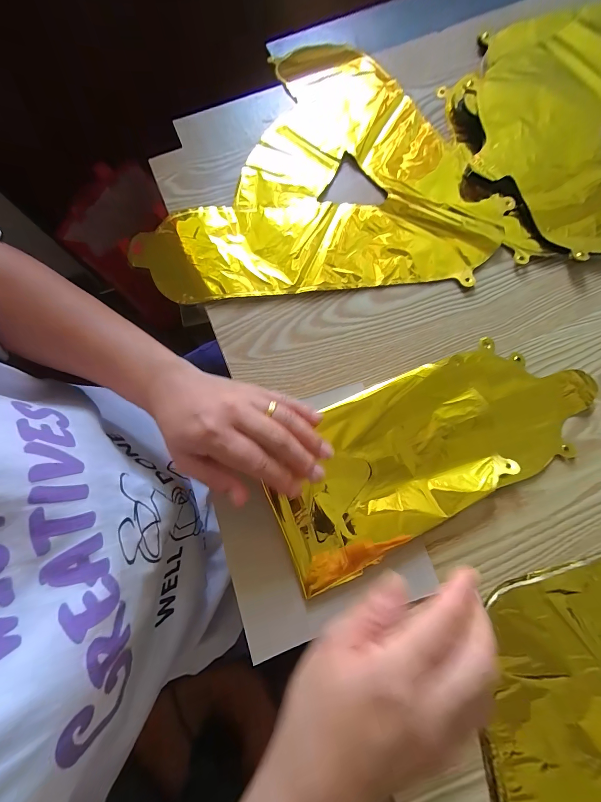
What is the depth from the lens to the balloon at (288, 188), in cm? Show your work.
Edge pixels: (131, 241), (503, 241)
Real size across the line of sight ≈ 41.5 cm
Size in the image = 503 - 131 = 372 px
Focal length ≈ 310 px
Distance from the camera = focal length · real size / size in the image = 310 · 41.5 / 372 = 34.6 cm
